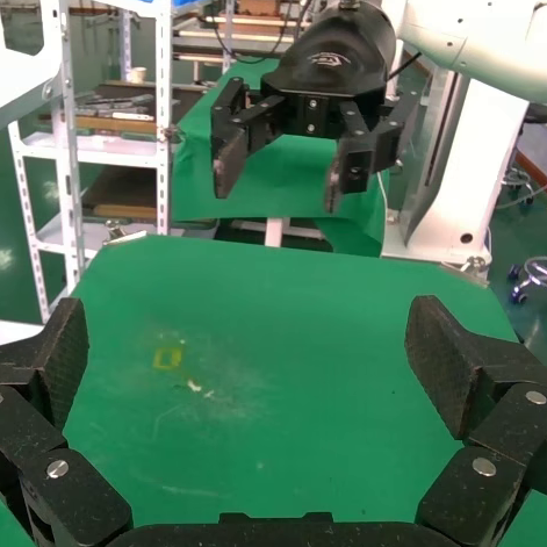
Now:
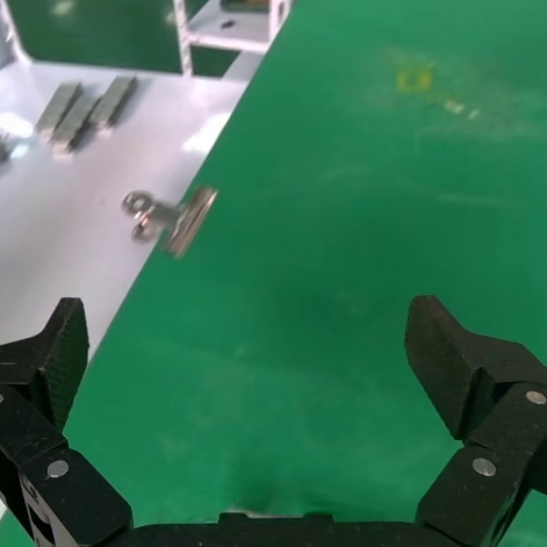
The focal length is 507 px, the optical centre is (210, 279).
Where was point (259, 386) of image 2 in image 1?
out of view
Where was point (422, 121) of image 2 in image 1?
[167, 402]
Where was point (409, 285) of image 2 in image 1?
out of view
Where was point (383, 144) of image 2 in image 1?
[132, 428]
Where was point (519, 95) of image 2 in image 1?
[245, 376]
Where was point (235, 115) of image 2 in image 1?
hidden
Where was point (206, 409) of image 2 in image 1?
out of view
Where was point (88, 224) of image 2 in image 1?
out of view
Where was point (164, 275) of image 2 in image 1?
out of view
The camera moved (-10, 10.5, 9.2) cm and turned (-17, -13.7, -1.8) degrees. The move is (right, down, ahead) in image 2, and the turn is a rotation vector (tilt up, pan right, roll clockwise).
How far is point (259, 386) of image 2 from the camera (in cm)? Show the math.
In image 1: out of view, so can't triangulate
Depth by eye ≈ 31.6 cm
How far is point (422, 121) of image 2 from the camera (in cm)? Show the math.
In image 1: (167, 402)
Lens distortion: small
With the camera's turn undone = (167, 402) rotated by (17, 13.7, 1.8) degrees = (288, 249)
Parallax in x = 288 − 422 = -134 px
Pixels from centre = 288 − 210 = 78 px
Depth = (focal length × move right − pixels from centre × move ahead) / parallax = (507 × (-10) − 78 × 9.2) / (-134) = (-5070 − 717.6) / (-134) = -5787.6 / (-134) = 43.2 cm
